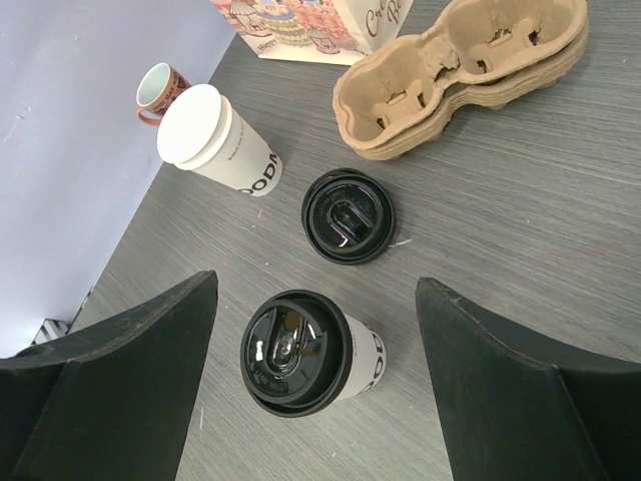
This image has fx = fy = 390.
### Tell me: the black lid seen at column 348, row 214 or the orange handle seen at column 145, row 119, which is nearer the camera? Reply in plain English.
the black lid

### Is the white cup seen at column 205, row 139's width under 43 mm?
Nope.

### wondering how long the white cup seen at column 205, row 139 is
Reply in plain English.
Estimated 139 mm.

